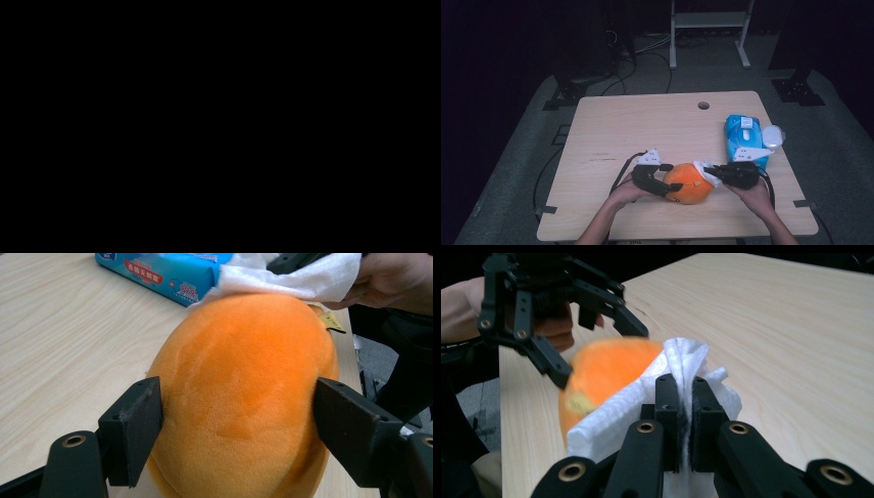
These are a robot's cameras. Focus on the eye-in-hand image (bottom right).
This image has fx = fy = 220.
| the white tissue seen at 686,362 depth from viewpoint (m) | 0.102 |
| more distant of point 710,444 / point 814,315 | point 814,315 |
| point 675,447 depth (m) | 0.074 |
| Distance (point 860,385, the white tissue seen at 686,362) (m) | 0.222 |
| point 549,439 depth estimate (m) | 0.241 |
